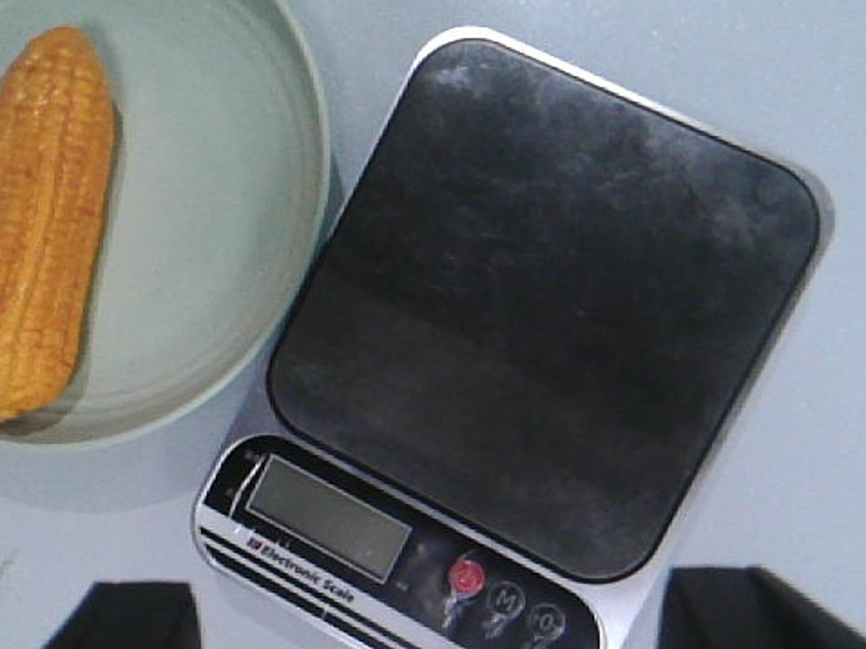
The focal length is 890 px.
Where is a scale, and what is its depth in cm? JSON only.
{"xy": [555, 278], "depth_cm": 28.1}
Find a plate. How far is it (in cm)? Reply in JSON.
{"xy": [218, 200], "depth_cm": 33.0}
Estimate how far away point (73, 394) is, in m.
0.331
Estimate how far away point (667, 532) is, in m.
0.274
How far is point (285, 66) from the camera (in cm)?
32.0
